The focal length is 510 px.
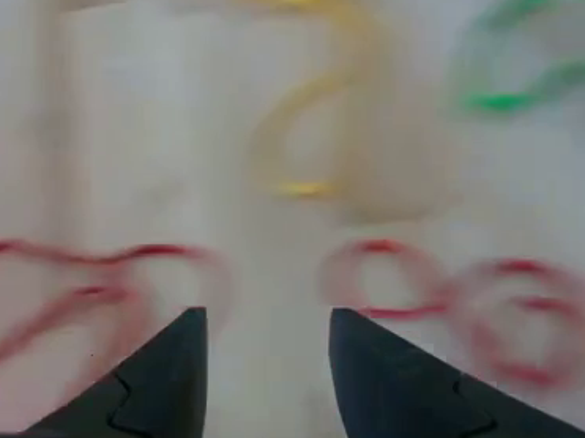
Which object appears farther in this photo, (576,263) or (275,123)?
(275,123)

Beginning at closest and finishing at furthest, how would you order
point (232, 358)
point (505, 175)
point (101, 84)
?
point (232, 358) → point (505, 175) → point (101, 84)

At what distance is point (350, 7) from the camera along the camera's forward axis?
228 millimetres

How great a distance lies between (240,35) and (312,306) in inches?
4.95

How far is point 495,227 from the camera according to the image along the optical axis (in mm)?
173

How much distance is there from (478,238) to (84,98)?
6.27 inches

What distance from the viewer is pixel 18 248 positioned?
0.17 m

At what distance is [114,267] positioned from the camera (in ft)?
0.54

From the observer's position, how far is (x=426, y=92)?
203 mm

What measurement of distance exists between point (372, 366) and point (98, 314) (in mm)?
106

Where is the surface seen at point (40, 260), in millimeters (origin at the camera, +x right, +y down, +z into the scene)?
(-88, 14, 167)

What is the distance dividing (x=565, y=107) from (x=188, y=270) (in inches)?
5.74

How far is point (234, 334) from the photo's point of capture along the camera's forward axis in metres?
0.15

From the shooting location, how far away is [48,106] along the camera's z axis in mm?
203

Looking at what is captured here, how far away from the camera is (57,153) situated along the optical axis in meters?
0.19

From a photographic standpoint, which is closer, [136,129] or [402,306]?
[402,306]

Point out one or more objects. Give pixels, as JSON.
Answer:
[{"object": "yellow band", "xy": [298, 142]}]

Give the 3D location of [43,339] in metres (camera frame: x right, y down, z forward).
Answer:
(-0.080, 0.039, 0.153)
